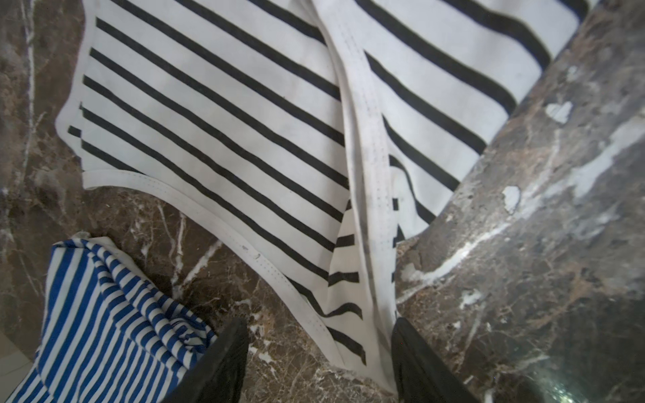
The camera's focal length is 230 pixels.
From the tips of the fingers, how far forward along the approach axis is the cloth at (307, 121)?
about 2.8 inches
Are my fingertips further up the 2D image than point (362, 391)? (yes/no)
yes
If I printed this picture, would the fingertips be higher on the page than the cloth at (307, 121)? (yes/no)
no
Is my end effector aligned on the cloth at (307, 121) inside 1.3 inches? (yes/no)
no
